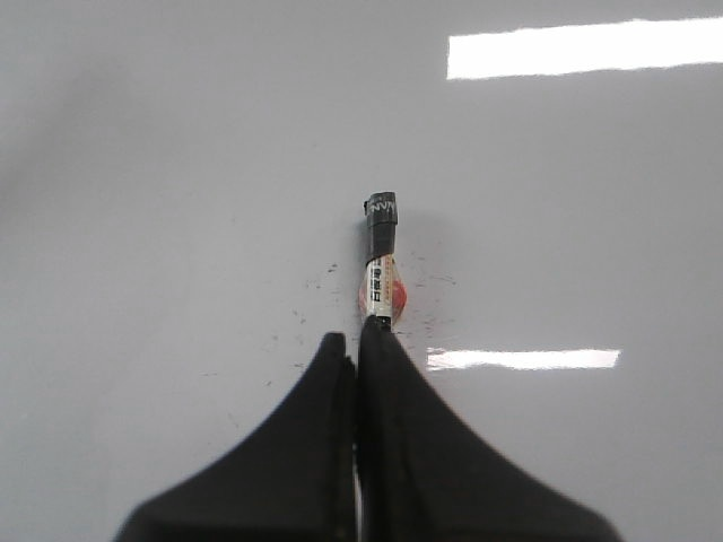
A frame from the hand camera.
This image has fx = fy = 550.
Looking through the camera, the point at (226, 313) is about 365 mm away.
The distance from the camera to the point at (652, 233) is 361 mm.
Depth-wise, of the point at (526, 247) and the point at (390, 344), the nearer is the point at (390, 344).
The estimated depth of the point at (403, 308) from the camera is 358 mm.
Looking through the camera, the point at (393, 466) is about 73 mm away.
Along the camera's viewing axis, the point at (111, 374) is 359 mm out.
